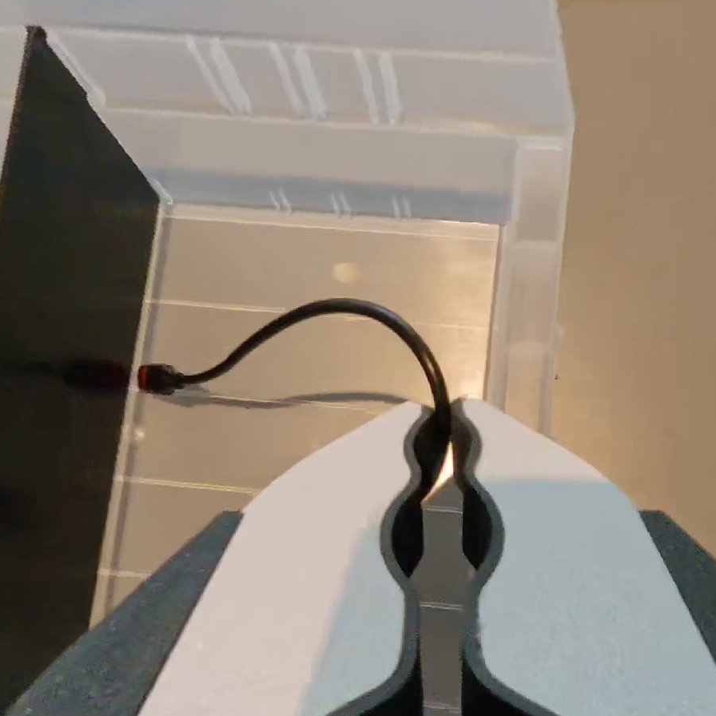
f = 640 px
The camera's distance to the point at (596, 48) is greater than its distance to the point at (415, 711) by 0.20 m.
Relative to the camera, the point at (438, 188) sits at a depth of 0.24 m.
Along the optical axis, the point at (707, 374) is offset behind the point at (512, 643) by 0.16 m.
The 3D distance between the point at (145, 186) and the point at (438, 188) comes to 0.11 m.
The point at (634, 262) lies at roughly 0.24 m from the camera.
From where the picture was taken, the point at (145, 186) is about 0.26 m away.
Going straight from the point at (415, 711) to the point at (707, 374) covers 0.20 m.
